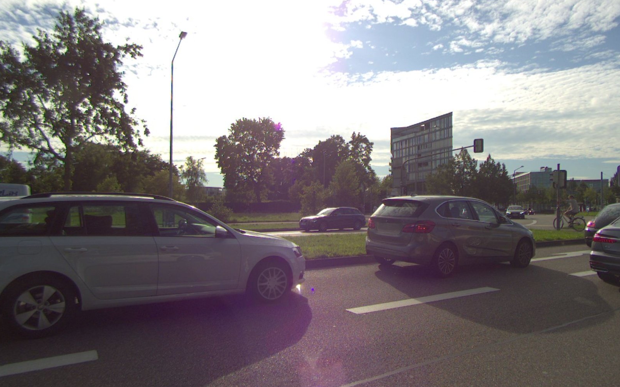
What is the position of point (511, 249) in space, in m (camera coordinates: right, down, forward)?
(4.49, 1.20, 8.67)

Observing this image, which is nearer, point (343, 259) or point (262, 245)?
point (262, 245)

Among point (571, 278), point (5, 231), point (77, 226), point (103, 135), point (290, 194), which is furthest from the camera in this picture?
point (290, 194)

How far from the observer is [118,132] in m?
20.0

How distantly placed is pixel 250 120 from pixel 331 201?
148 ft

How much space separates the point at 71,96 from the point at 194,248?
18.2m

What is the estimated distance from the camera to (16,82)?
659 inches

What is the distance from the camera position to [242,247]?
5.07 m

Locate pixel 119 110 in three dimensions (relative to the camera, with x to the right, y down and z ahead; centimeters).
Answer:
(-937, -392, 1847)

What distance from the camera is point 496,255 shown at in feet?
27.9

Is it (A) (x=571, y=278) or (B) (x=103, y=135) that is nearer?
(A) (x=571, y=278)

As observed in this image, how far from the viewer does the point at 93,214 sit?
15.8ft

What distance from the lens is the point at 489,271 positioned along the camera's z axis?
7.76 meters

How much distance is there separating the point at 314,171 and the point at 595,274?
70785 mm

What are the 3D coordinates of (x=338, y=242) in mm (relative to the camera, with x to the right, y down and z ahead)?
(768, 1247, 10207)

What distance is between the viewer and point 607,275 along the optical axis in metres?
6.83

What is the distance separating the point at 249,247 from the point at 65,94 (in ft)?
59.3

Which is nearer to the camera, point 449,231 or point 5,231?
point 5,231

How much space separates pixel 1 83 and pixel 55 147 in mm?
3811

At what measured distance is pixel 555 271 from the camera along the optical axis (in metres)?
7.93

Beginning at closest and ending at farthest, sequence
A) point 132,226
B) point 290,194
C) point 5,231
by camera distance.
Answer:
1. point 5,231
2. point 132,226
3. point 290,194

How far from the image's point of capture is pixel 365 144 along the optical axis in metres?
77.0

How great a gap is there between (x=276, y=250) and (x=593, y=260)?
572 centimetres
